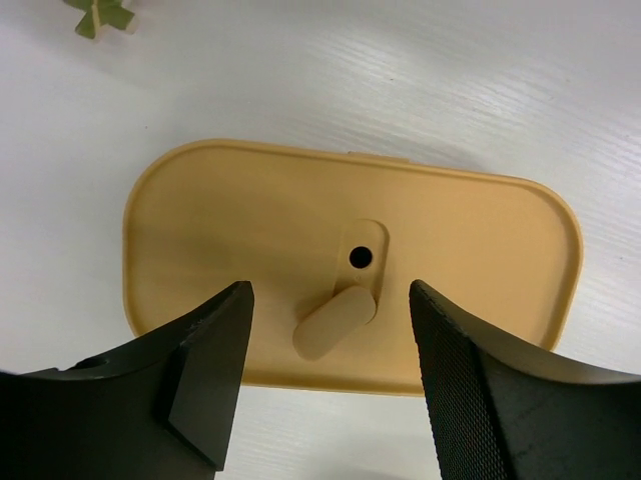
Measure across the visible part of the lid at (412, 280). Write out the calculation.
Actual span ≈ 18.5 cm
Endpoints: (124, 249), (570, 297)
Span in pixels = √((570 - 124)² + (297 - 249)²) = 449 px
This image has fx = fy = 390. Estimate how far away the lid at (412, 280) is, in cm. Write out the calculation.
Depth = focal length × actual span / span in pixels = 390 × 18.5 / 449 = 16.1 cm
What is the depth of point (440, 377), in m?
0.107
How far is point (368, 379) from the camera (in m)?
0.175
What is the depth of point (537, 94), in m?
0.194
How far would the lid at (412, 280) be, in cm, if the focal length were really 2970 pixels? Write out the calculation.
Depth = focal length × actual span / span in pixels = 2970 × 18.5 / 449 = 122.4 cm
